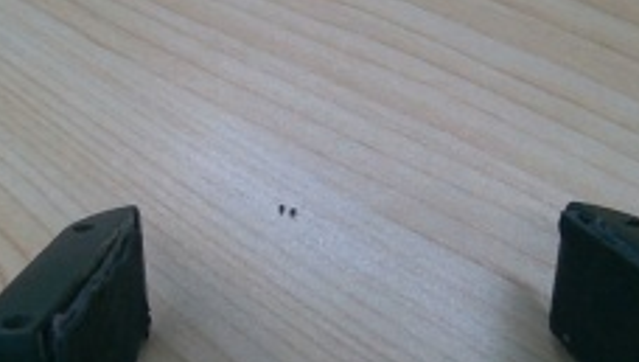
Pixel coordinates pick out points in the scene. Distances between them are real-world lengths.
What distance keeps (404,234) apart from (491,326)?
0.073 ft

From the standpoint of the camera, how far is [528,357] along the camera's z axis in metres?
0.103

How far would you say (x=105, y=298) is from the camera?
71 millimetres

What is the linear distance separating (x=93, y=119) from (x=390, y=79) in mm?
64

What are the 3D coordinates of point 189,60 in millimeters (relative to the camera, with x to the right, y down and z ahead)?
(-29, -27, 135)

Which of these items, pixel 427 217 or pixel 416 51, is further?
pixel 416 51

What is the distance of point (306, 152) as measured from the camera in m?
0.123

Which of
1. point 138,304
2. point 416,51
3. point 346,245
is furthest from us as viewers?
point 416,51

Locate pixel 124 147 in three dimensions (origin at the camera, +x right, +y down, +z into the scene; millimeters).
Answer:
(-40, -7, 123)

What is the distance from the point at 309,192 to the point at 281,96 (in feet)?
0.079

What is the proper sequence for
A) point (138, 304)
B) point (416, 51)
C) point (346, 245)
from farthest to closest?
point (416, 51)
point (346, 245)
point (138, 304)

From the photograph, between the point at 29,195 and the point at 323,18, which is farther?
the point at 323,18

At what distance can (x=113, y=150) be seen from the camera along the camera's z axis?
4.81 inches

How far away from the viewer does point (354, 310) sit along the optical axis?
0.106 meters

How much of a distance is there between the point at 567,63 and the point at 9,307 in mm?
122

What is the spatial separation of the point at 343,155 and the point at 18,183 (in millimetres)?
64

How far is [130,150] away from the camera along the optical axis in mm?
122

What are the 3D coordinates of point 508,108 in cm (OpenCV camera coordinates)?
(4.0, -1.5, 13.0)

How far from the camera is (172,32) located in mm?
139

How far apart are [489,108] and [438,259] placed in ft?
0.123

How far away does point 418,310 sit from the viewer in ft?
0.349

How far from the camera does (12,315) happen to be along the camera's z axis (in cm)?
6.0

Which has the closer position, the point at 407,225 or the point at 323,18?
the point at 407,225
